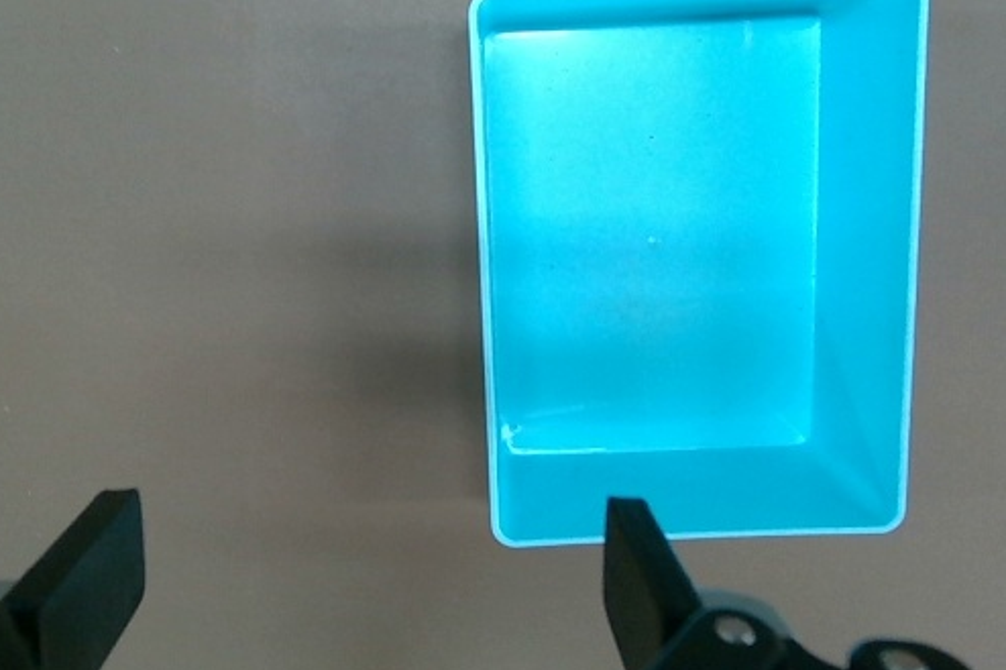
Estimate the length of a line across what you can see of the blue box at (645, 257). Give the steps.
Actual size ≈ 25.6 cm
Edge pixels: (481, 264), (915, 247)
Apparent size = √((915 − 481)² + (264 − 247)²) = 434 px
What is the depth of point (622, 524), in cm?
13.5
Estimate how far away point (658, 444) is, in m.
0.552
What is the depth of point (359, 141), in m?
0.527
